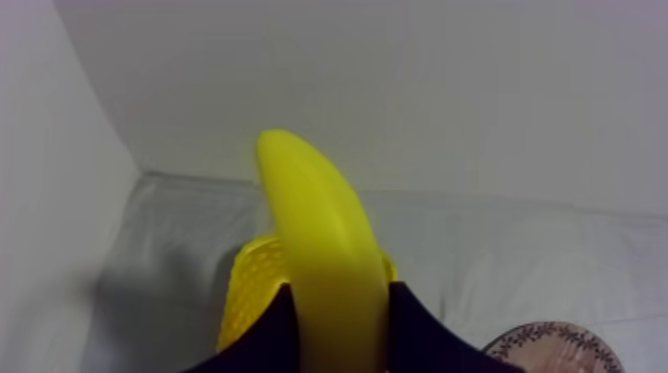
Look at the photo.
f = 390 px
How much farther away does the surface at (146,150) sit than the surface at (463,90) in cm? 14.0 centimetres
What's the camera depth reading for the yellow basket near (248,289) in cm? 44.2 centimetres
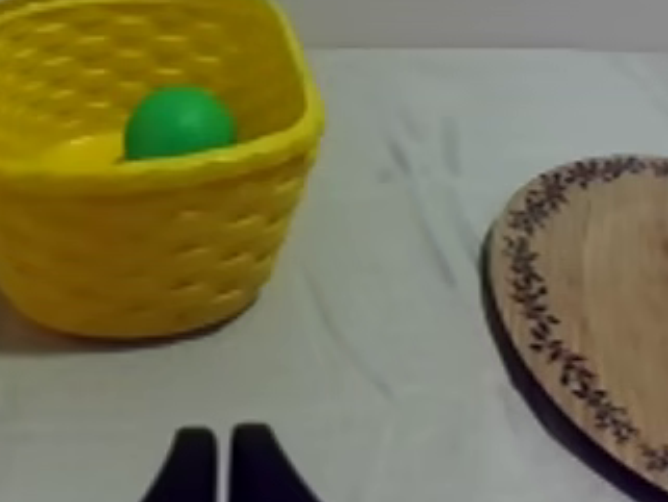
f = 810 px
What's the camera depth reading for the basket near (127,236) in cm? 34.7 centimetres
